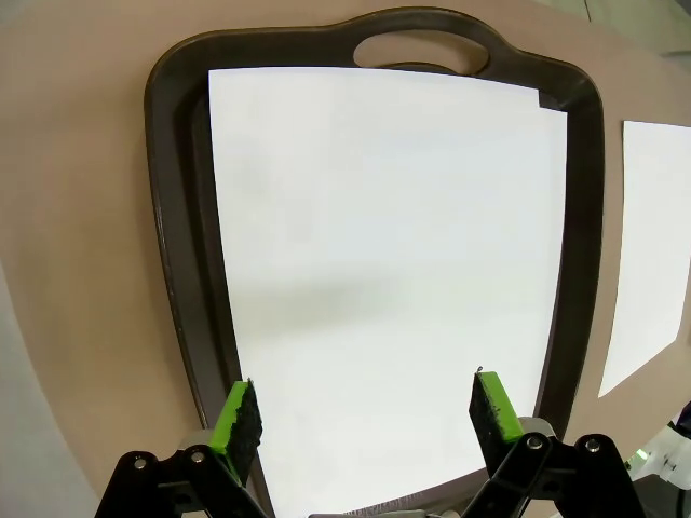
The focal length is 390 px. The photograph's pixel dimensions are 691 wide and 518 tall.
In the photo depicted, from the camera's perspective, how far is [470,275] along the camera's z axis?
24.9 cm

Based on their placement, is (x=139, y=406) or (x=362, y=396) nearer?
(x=139, y=406)

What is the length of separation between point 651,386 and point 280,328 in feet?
1.809

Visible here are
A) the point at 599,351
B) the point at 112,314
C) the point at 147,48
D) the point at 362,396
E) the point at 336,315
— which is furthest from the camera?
the point at 599,351

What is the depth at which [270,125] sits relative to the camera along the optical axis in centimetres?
18.4

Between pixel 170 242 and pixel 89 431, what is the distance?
0.138 meters

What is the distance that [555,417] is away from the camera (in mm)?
312

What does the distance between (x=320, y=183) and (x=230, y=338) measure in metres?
0.098

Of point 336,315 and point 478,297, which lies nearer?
point 336,315

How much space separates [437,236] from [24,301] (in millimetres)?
246

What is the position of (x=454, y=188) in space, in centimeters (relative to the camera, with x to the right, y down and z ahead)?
(6.3, -5.3, 22.8)

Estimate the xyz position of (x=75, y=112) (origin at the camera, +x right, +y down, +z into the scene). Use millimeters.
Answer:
(-137, -81, 147)

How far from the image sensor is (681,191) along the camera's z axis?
1.131 ft

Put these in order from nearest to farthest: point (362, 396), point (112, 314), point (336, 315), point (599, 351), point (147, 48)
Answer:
point (147, 48) → point (112, 314) → point (336, 315) → point (362, 396) → point (599, 351)

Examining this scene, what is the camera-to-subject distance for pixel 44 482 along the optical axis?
0.182 metres

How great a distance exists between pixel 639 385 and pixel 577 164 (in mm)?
367

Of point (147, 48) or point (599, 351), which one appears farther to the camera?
point (599, 351)

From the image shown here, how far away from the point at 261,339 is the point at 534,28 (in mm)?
284

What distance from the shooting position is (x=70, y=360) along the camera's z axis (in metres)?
0.177

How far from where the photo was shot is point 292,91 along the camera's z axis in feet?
0.595

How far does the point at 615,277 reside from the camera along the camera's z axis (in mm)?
321

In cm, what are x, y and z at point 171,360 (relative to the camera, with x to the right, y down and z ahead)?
(-10.1, 4.8, 20.0)

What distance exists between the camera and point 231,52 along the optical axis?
0.157 m
